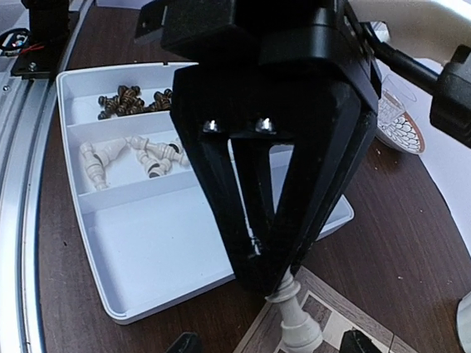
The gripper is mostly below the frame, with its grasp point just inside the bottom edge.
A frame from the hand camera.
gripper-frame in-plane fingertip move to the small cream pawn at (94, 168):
left 0.164 meters, then up 0.020 meters
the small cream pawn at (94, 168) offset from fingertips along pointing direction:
0.157 meters
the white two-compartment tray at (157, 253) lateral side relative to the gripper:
left
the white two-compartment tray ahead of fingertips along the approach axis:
0.128 meters
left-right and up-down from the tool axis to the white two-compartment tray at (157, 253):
left 0.098 meters, then down 0.050 meters
